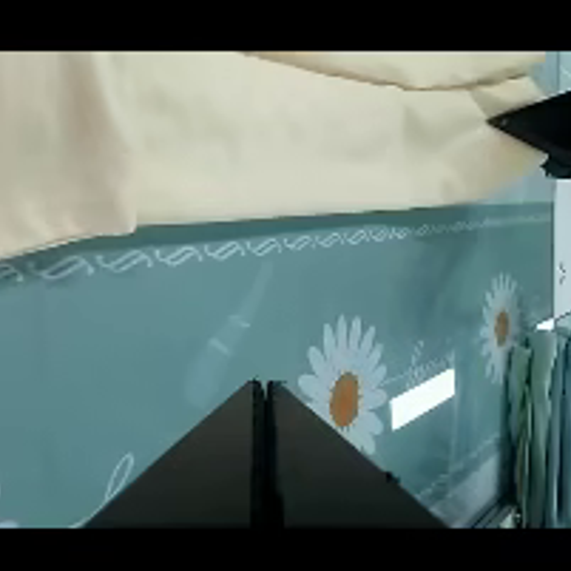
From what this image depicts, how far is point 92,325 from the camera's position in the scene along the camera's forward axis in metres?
0.303

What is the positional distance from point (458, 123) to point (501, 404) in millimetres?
321

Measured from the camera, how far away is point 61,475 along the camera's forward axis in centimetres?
29.3

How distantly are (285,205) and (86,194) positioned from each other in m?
0.144

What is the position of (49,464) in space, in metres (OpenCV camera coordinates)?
(-0.101, 0.077, 0.288)

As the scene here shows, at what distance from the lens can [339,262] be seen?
0.464m

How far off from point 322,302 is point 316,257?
3.1 cm

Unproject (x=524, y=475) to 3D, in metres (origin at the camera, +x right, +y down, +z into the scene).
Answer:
(0.261, 0.209, 0.747)

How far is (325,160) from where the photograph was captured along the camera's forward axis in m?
0.442

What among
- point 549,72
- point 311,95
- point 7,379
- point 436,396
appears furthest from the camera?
point 549,72

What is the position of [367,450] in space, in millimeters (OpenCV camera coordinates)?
(61, 123, 507)

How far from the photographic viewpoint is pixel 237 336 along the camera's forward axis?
38.3 cm

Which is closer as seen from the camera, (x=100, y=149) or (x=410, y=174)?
(x=100, y=149)

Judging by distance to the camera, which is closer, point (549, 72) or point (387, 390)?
point (387, 390)

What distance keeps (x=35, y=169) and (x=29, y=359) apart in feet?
0.255

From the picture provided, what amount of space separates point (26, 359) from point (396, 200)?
32.0 cm

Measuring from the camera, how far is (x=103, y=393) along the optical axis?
310mm

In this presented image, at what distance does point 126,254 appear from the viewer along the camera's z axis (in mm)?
316

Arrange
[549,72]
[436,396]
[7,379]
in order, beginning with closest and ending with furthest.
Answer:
1. [7,379]
2. [436,396]
3. [549,72]

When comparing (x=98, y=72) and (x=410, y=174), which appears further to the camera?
(x=410, y=174)

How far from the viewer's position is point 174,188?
0.338 meters

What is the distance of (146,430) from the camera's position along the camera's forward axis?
0.331m

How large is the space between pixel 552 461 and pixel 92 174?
0.621 m
